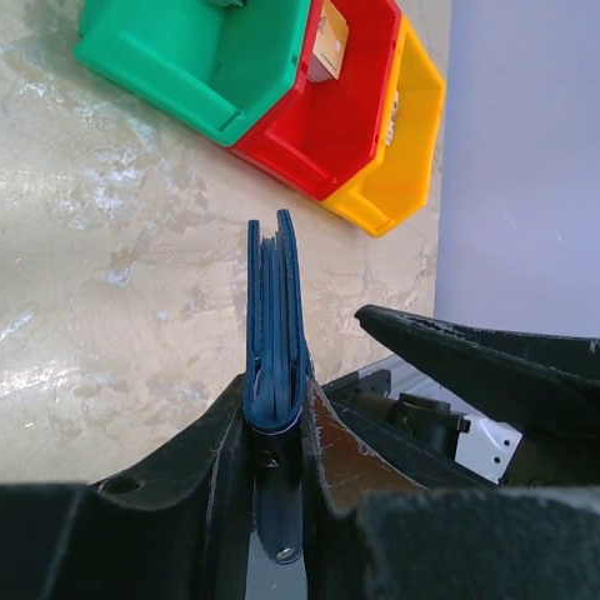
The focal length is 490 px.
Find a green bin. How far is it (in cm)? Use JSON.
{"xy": [211, 63], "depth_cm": 36.6}
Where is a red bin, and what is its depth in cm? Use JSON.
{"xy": [316, 138], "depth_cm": 45.6}
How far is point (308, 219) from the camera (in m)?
0.491
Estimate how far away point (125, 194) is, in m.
0.327
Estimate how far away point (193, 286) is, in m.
0.383
